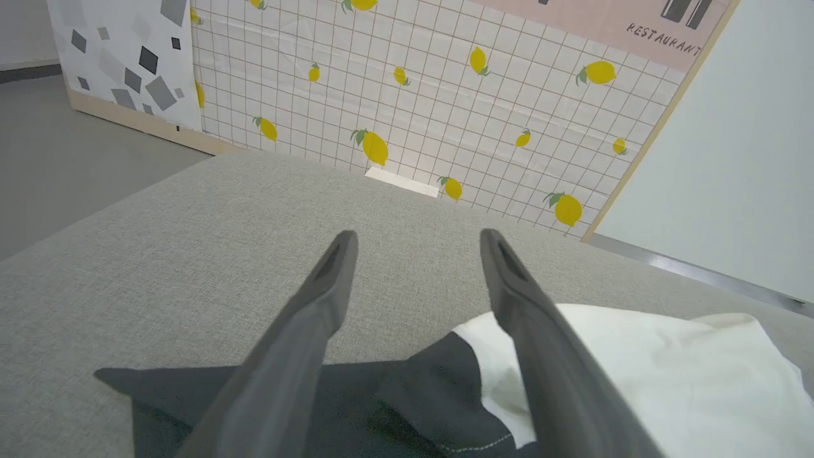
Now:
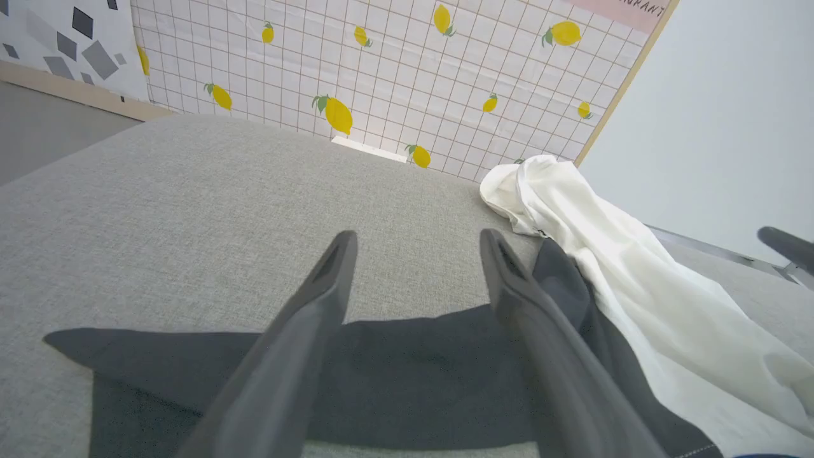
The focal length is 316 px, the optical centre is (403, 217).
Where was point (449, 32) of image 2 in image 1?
[484, 71]
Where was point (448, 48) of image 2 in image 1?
[483, 86]
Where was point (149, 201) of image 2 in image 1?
[221, 238]
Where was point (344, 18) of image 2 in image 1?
[385, 60]
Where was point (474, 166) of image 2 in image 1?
[505, 198]
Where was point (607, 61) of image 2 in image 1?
[642, 99]
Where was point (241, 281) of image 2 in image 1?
hidden
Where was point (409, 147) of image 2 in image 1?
[442, 179]
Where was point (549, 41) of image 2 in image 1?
[583, 79]
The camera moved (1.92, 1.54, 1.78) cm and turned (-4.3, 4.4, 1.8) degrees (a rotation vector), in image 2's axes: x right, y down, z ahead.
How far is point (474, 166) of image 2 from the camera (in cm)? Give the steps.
In image 1: (505, 198)
Lens distortion: small
Without the rotation = (505, 198) rotated by (4.3, -4.4, -1.8) degrees = (478, 172)
Shift in y = 172 - 166 = 6 px, too small to triangulate
Depth by eye ≈ 86.8 cm
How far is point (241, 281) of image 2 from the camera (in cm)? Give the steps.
In image 1: hidden, so can't triangulate
Depth by eye ≈ 19.6 cm
